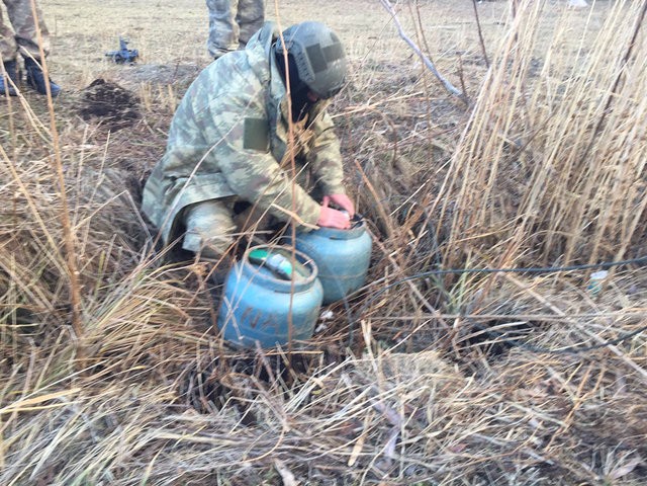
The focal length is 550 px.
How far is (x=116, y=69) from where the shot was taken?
15.4 feet

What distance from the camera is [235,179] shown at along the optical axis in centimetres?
234

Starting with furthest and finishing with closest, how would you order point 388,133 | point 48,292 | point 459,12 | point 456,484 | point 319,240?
point 459,12 > point 388,133 > point 319,240 > point 48,292 > point 456,484

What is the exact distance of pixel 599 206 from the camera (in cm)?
259

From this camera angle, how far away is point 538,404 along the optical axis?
76.6 inches

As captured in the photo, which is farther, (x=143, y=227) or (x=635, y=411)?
(x=143, y=227)

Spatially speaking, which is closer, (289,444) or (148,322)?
(289,444)

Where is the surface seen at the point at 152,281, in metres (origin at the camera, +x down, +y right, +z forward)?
(0.16, -0.69, 2.24)

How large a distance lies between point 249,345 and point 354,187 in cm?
126

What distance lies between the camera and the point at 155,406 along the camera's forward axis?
1.84 meters

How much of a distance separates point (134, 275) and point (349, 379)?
923 millimetres

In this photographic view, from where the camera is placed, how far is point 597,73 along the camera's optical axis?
2.61 meters

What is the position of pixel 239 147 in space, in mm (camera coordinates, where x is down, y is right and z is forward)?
(-396, -350, 2295)

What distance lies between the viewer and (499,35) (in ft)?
8.85

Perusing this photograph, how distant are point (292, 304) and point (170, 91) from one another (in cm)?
237

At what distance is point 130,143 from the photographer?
3.34 metres

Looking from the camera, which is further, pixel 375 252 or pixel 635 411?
pixel 375 252

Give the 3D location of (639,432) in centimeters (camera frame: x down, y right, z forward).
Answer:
(63, 105, 184)

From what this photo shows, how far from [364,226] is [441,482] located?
3.85 ft

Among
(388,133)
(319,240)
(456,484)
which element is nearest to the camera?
(456,484)

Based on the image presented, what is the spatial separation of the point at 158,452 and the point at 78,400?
32 centimetres

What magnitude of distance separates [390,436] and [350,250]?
2.88 feet

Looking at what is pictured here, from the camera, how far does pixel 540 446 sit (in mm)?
1803
